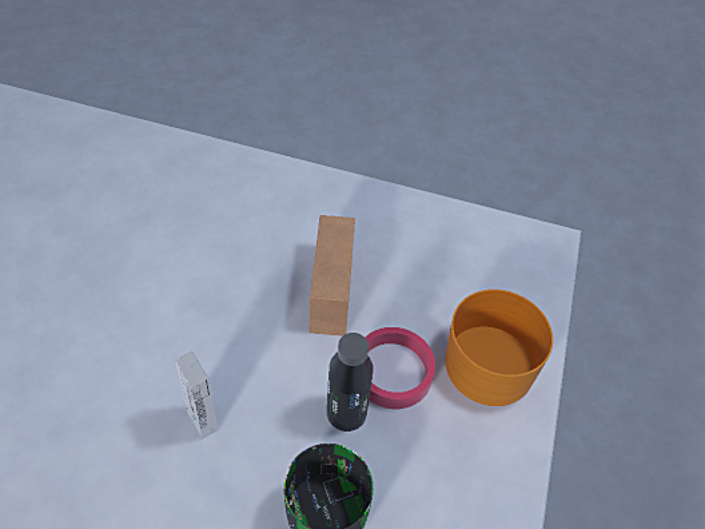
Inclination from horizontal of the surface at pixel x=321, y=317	90 degrees
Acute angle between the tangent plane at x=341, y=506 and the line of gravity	90 degrees
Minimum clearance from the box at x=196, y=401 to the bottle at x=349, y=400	120 mm
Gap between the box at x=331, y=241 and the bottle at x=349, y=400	75 mm
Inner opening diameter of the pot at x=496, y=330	108 mm
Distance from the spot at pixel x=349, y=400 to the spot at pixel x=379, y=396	70 mm
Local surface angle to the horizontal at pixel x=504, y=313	87 degrees
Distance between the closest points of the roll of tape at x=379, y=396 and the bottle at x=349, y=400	6 mm
